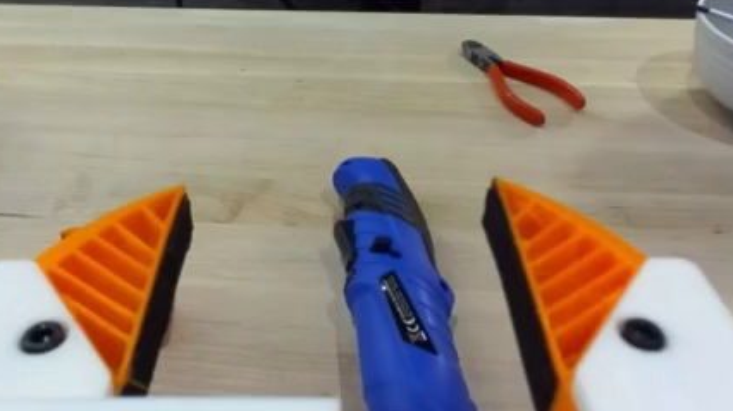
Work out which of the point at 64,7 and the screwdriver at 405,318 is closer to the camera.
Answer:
the screwdriver at 405,318
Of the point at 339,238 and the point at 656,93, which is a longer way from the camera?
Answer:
the point at 656,93
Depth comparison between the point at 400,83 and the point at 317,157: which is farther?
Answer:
the point at 400,83
